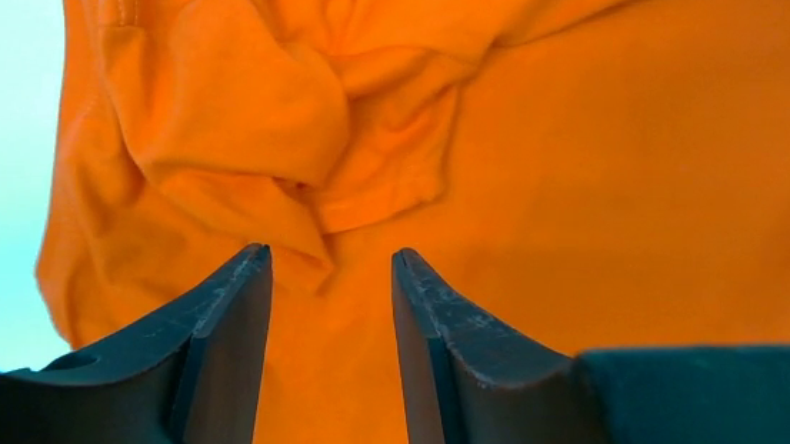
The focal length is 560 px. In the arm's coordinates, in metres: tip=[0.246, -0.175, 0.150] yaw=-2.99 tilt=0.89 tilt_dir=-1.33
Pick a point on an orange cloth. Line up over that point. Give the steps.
Orange cloth: pixel (529, 79)
Spot straight below the gripper: (373, 227)
Gap right in the image ≈ 0.075 m
Gap up in the image ≈ 0.070 m
Image right, in the arm's axes = (cos(yaw), sin(yaw)) = (cos(-2.99), sin(-2.99)) = (-0.989, -0.151)
Image up, in the arm's axes = (-sin(yaw), cos(yaw)) = (0.151, -0.989)
Move = gap right · image right + gap up · image up = 0.075 · (-0.989, -0.151) + 0.070 · (0.151, -0.989) = (-0.064, -0.081) m
Goal = tip + move = (0.246, -0.175) + (-0.064, -0.081) = (0.182, -0.256) m
Distance to move = √((-0.064)² + (-0.081)²) = 0.103 m
Lined up already (within 0.02 m)? 0.103 ≥ 0.02, so no
